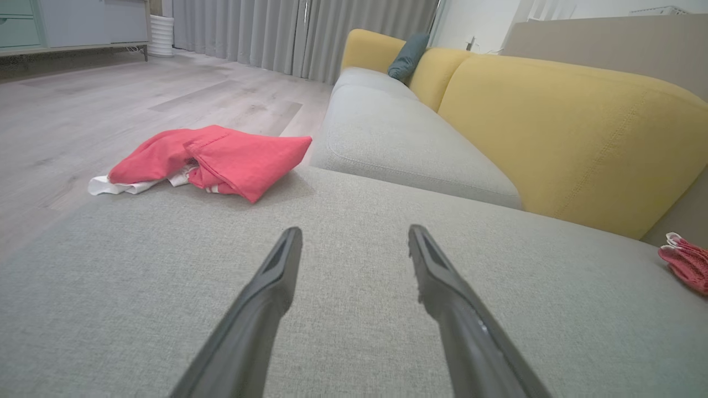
> By how much does the camera's distance to the spot at [380, 46] exceed its distance to the spot at [537, 35]? Give it in meters.
1.19 metres
> What's the distance to the spot at [427, 99] from the camera position? Give it in meters.
1.76 metres
> How distant is the spot at [319, 16] from the spot at [427, 99]? Give it in meters.
2.35 metres
> What distance separates the spot at [380, 46] from the spot at [537, 35]? Give it in meters.
1.52 metres
> Which is closer: the spot at [458, 46], the spot at [319, 16]?
the spot at [458, 46]
> Based on this photo, what's the distance between the spot at [327, 93] and the spot at [458, 46]? Give it in meters.
1.42 metres
> Who is nearer to the camera, the spot at [327, 93] or the spot at [278, 88]?
the spot at [278, 88]
